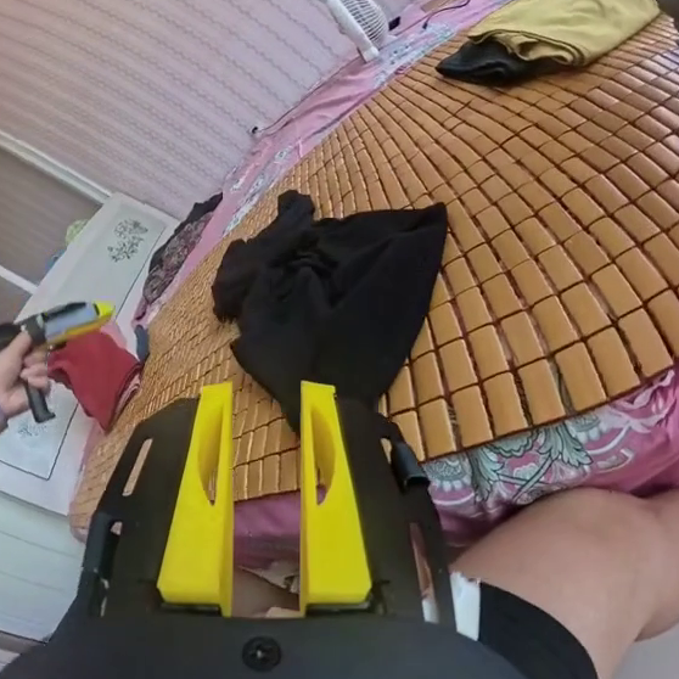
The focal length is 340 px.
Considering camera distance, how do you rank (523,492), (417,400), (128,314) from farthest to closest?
(128,314), (417,400), (523,492)

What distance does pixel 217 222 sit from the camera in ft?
4.721

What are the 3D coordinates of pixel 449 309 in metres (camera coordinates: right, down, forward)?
(0.102, -0.029, 0.314)

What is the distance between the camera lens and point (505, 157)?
358 millimetres

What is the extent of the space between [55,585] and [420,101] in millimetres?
2188

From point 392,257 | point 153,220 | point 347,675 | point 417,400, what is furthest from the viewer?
point 153,220

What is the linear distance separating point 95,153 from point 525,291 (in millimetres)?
2766

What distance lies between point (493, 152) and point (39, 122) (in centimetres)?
284.6

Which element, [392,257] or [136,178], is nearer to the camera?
[392,257]

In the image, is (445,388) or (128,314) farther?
(128,314)

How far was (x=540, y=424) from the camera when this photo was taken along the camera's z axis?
21.2 centimetres

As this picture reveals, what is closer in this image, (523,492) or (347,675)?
(347,675)

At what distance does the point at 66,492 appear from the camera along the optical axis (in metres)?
1.076

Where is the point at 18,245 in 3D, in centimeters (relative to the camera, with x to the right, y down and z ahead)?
(-205.3, -72.3, 156.1)

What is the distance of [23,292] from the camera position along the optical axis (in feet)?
4.431

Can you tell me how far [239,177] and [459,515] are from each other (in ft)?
6.016

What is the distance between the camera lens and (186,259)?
1477 millimetres

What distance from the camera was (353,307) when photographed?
1.133ft

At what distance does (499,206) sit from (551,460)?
24.7cm

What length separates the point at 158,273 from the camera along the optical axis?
65.13 inches

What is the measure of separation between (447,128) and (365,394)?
0.448m

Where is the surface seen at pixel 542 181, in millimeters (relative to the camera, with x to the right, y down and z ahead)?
(211, -161, 305)

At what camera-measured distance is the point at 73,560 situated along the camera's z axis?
1.053 metres
